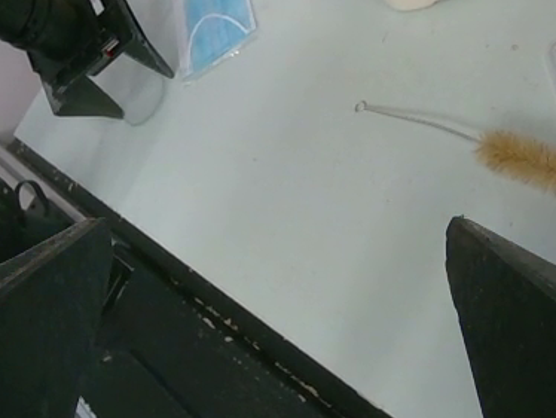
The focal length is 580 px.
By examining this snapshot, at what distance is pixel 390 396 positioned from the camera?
353mm

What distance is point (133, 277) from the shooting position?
51.7cm

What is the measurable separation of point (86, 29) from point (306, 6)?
196 millimetres

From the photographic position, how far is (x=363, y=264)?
0.393 meters

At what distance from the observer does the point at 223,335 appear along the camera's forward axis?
43.8 centimetres

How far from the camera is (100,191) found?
598 mm

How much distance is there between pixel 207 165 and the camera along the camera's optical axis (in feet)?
1.693

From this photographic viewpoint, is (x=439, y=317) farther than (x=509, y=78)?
No

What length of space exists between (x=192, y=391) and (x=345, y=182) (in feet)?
0.622

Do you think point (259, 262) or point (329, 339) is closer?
point (329, 339)

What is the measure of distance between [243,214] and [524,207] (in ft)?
0.710

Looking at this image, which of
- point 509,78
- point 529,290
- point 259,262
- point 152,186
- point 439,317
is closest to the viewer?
point 529,290

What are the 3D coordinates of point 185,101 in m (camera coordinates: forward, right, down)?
(0.566, -0.091, -0.105)

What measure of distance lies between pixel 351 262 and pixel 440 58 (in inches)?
6.28

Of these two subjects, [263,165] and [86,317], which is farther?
[263,165]

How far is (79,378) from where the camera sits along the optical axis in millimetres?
132

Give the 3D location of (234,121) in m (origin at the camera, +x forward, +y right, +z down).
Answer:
(0.516, -0.039, -0.079)

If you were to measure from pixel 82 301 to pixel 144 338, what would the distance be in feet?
1.200

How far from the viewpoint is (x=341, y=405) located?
0.371 metres

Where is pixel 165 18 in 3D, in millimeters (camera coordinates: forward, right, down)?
(642, -126, -214)

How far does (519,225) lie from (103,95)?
0.422 meters

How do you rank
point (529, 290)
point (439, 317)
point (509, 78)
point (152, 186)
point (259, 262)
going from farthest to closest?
point (152, 186), point (259, 262), point (509, 78), point (439, 317), point (529, 290)

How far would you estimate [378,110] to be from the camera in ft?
1.404
